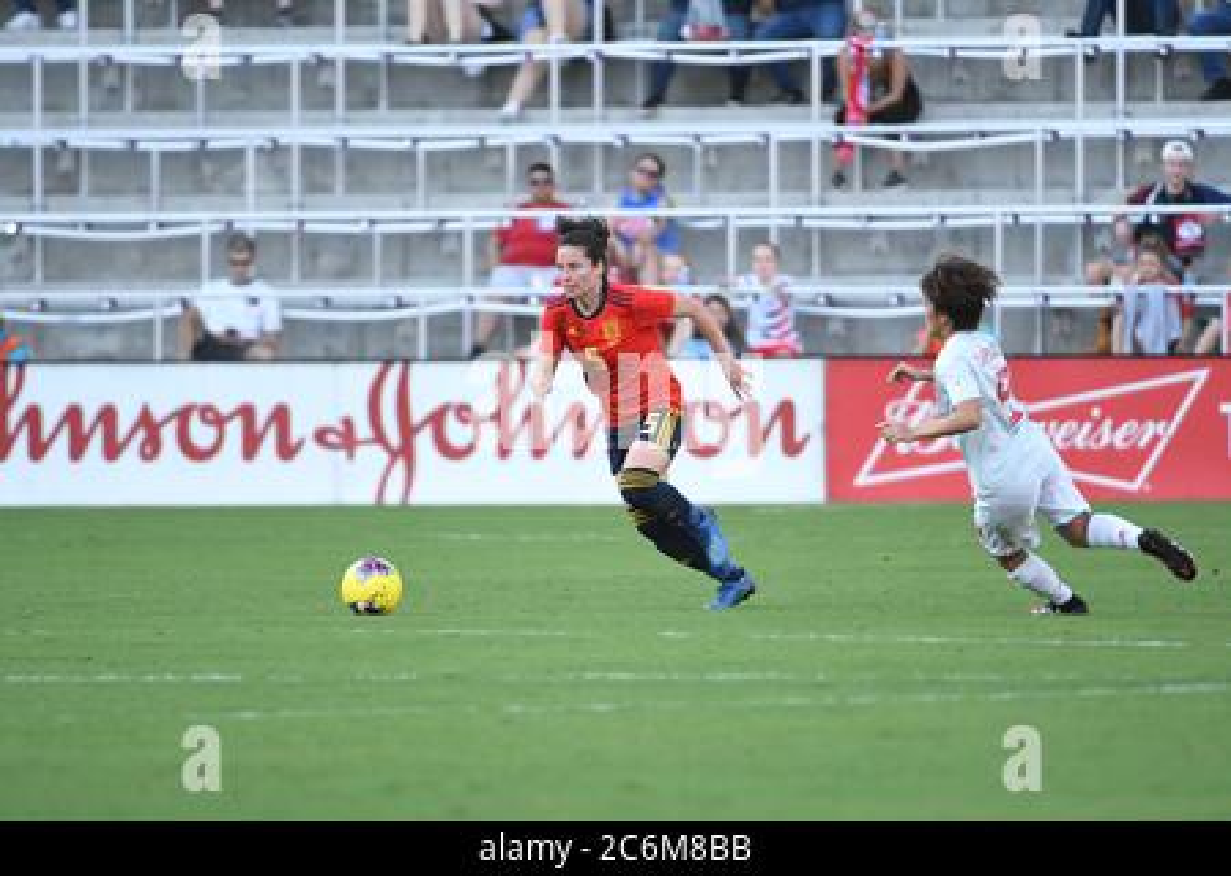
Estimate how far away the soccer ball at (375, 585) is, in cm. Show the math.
Opposite edges: (339, 586), (403, 586)
Actual size ≈ 31.7 cm
Size in the image = 403 - 339 = 64 px
Focal length ≈ 2830 px
Depth = focal length × actual size / size in the image = 2830 × 31.7 / 64 = 1401.7 cm
